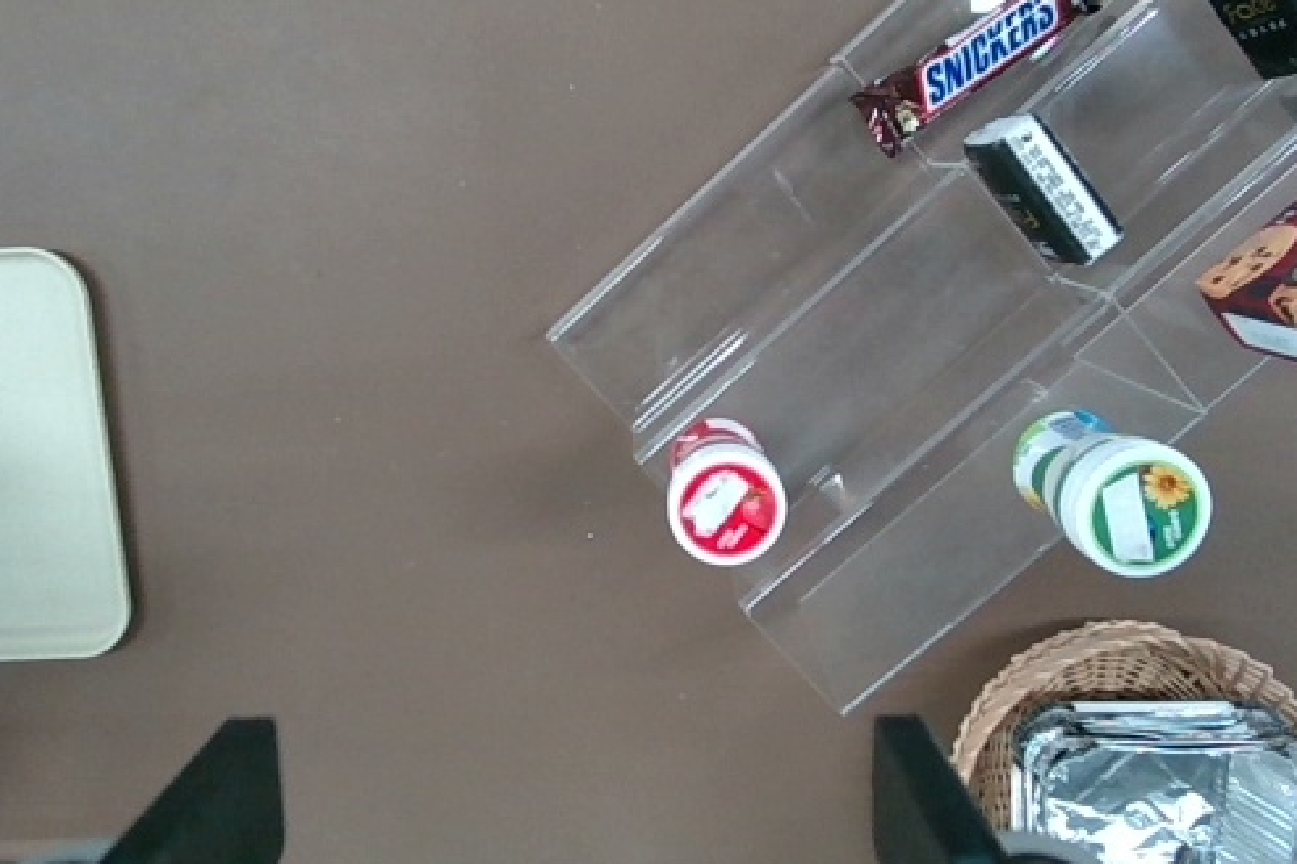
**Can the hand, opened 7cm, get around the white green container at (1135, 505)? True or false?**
true

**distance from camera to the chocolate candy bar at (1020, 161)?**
43.9cm

